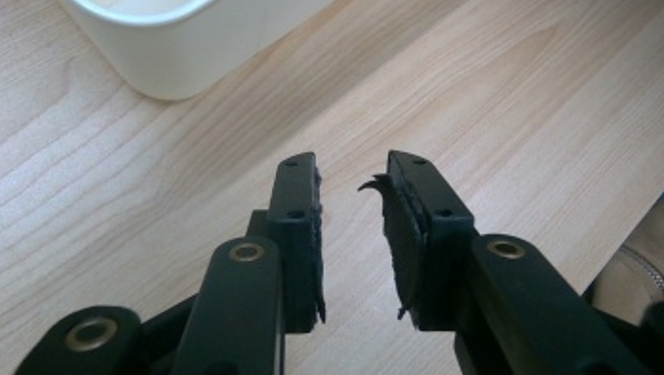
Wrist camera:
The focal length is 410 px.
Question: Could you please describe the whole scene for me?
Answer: A pair of open black gripper jaws, with ragged dark pads on their inner faces, reaches over a pale wood-grain tabletop. Part of a white container with rounded corners stands at the top left. Beyond the table's edge on the right, a brownish area is partly visible.

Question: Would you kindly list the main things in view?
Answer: Black gripper jaws, a white container, a wood-grain tabletop

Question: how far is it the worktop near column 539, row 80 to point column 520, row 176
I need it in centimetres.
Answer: Approximately 6.3 cm.

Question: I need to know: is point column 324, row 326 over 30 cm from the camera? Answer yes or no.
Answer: No.

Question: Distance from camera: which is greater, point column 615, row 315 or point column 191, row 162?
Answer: Farther: point column 615, row 315

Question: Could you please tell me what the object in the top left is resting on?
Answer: It is resting on a light surface with a wood-grain pattern.

